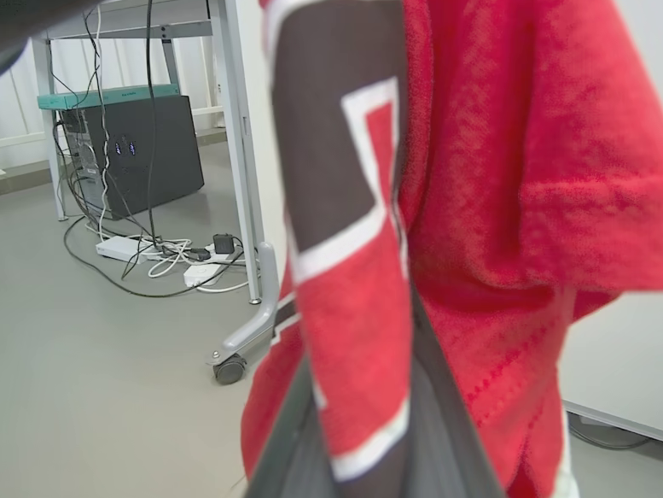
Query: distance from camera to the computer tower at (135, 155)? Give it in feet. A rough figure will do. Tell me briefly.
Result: Roughly 6 ft from the viewpoint.
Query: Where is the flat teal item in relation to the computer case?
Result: The flat teal item is on top of the computer case.
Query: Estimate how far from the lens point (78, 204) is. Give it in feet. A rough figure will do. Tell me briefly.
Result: Approximately 6 ft.
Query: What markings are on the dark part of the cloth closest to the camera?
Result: White angular lines with some red
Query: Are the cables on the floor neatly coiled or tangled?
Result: The cables are lying in a loose tangle on the floor.
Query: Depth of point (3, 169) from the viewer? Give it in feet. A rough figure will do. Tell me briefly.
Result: Roughly 8 ft.
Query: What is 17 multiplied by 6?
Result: It is 102
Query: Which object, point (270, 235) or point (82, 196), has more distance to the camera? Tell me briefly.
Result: Point (82, 196) is further.
